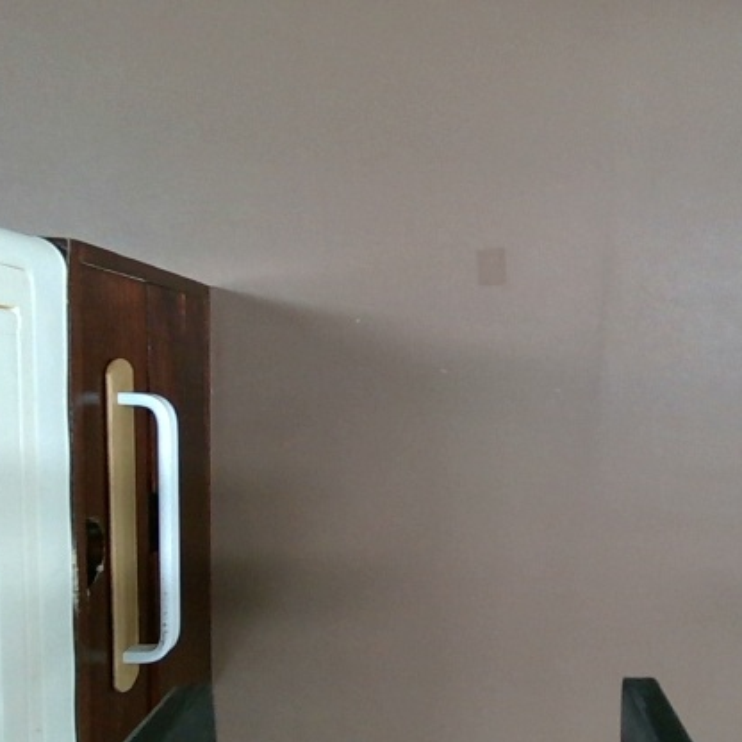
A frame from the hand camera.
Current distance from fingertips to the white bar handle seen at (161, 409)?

12.5 inches

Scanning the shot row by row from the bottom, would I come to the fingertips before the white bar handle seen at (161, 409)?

yes

